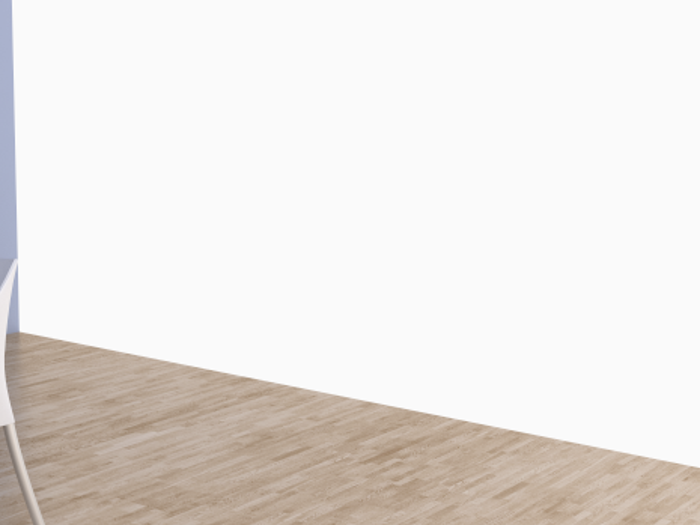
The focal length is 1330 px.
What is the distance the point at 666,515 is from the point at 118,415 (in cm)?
207

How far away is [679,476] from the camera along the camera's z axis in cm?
430

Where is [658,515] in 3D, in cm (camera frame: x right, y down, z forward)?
(92, 76, 393)

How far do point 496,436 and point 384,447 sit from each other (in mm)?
423

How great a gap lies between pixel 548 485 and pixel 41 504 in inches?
61.0

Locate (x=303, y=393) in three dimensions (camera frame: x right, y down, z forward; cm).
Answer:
(-18, 52, 530)

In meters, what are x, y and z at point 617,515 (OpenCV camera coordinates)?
(0.80, 0.75, 3.93)

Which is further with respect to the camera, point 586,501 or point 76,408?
point 76,408

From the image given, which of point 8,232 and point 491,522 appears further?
point 8,232

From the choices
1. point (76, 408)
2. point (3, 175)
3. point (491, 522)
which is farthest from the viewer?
point (3, 175)

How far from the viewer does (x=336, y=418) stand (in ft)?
16.2

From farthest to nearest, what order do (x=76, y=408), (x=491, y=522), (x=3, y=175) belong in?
(x=3, y=175)
(x=76, y=408)
(x=491, y=522)

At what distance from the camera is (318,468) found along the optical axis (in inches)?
171

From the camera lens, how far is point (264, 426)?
190 inches

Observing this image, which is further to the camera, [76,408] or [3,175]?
[3,175]

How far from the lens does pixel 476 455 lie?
451cm

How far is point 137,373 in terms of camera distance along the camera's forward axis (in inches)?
220

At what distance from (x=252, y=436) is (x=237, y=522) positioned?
33.6 inches

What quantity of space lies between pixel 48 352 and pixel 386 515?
8.15ft

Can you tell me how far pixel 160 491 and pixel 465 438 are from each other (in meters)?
1.15

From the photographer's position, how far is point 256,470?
433cm

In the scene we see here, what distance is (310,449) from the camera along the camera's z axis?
4.56 m

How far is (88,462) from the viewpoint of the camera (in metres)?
4.40
